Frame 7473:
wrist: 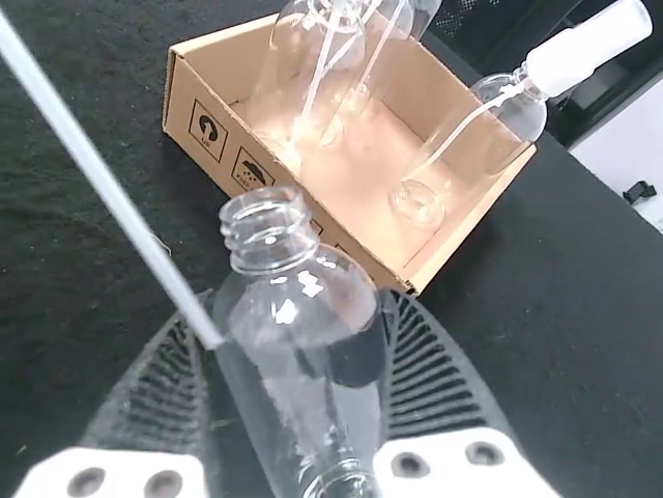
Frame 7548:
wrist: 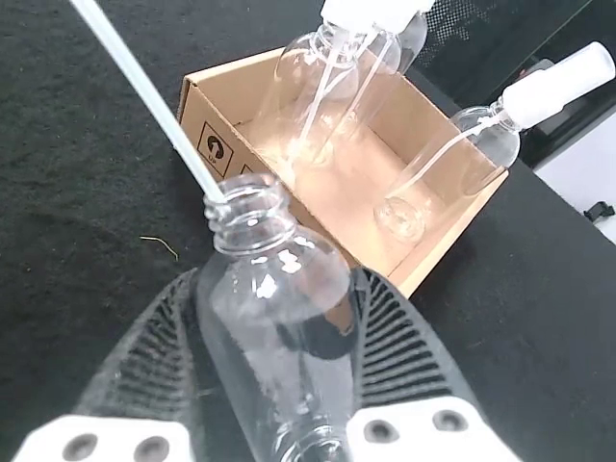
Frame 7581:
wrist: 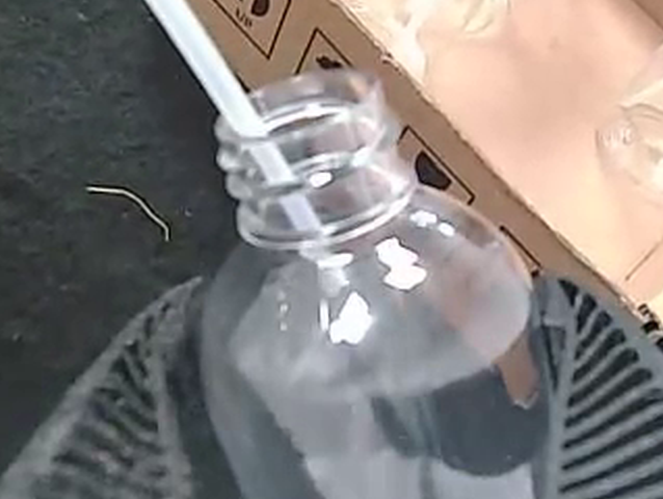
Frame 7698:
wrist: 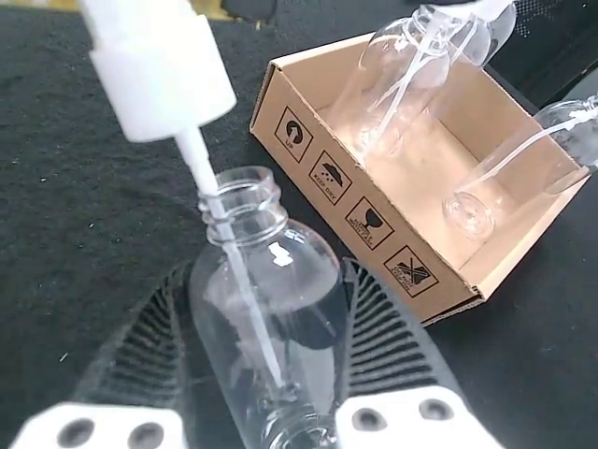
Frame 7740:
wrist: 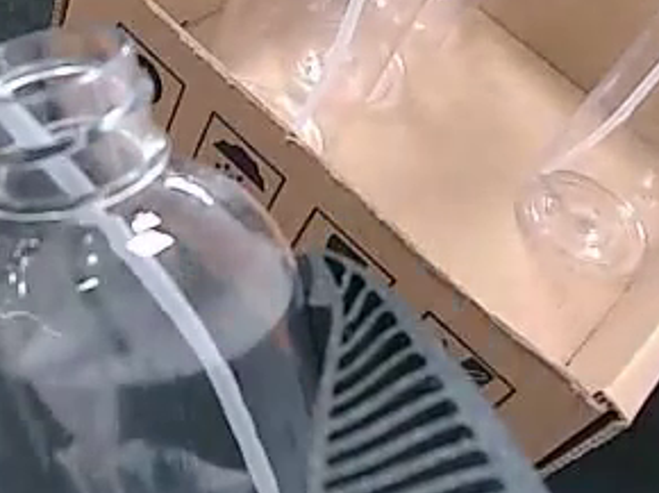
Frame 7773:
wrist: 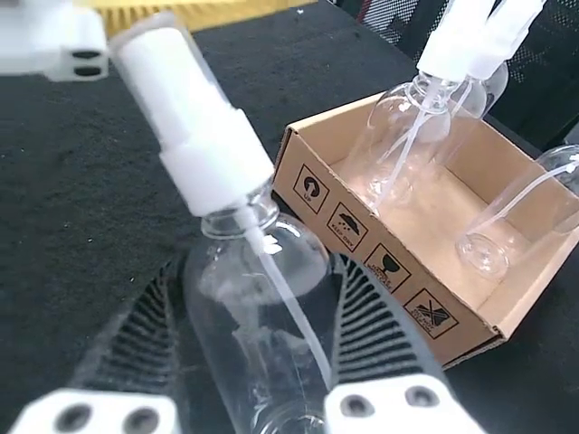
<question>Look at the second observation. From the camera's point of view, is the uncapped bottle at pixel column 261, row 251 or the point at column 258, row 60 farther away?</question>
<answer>The point at column 258, row 60 is the farther one.</answer>
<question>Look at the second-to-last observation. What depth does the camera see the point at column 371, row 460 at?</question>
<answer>10.0 centimetres, roughly.</answer>
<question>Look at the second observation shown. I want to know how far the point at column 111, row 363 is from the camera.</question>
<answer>I'd estimate 9.5 centimetres.</answer>
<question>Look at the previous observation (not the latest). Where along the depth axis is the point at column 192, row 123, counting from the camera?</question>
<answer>It's about 23.2 centimetres away.</answer>
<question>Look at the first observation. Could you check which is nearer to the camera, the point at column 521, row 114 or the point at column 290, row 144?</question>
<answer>It looks like the point at column 521, row 114 is nearer.</answer>
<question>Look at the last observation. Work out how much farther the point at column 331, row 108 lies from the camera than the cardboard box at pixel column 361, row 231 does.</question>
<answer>The point at column 331, row 108 sits 12.6 centimetres further back.</answer>
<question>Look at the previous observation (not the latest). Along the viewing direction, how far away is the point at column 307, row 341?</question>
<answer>It's about 12.1 centimetres away.</answer>
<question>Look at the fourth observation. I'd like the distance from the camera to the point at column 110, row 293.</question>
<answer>The depth is 18.7 centimetres.</answer>
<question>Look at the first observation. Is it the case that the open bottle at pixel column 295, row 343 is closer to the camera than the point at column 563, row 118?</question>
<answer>Yes</answer>
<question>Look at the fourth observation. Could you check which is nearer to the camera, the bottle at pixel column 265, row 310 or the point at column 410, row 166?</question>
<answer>Looks like the bottle at pixel column 265, row 310.</answer>
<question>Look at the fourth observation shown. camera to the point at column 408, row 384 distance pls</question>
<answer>About 8.9 centimetres.</answer>
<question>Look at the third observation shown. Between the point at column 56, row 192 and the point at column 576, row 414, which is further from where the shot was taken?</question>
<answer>the point at column 56, row 192</answer>
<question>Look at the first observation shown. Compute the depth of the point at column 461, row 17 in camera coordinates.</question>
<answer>The camera is 54.2 centimetres from the point at column 461, row 17.</answer>
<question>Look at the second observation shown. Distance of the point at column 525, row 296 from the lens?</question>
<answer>30.9 centimetres or so.</answer>
